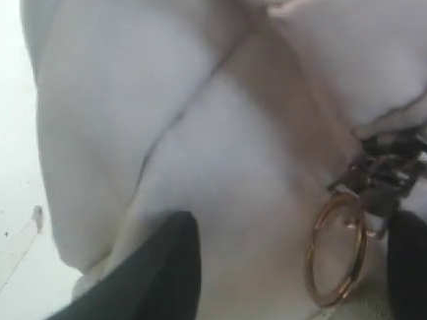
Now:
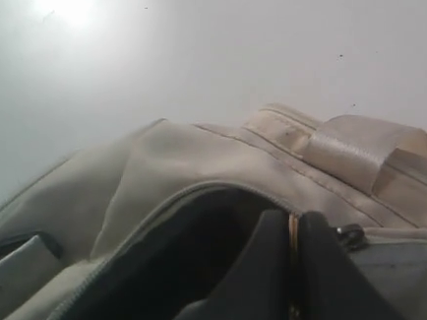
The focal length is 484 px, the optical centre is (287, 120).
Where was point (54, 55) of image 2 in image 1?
out of view
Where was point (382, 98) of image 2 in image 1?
out of view
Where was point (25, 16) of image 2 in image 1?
out of view
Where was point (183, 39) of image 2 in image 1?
out of view
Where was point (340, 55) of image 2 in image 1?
out of view
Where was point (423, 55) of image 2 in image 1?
out of view
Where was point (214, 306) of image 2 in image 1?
on the gripper
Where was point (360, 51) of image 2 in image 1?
out of view
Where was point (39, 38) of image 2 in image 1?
out of view
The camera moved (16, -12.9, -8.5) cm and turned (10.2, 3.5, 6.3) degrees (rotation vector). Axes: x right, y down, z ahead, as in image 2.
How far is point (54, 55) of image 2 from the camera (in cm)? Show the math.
Same point in image 1: out of view, so can't triangulate
Depth by eye ~ 55.1 cm
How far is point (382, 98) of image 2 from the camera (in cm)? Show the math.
Same point in image 1: out of view, so can't triangulate
Depth by eye ~ 41.2 cm
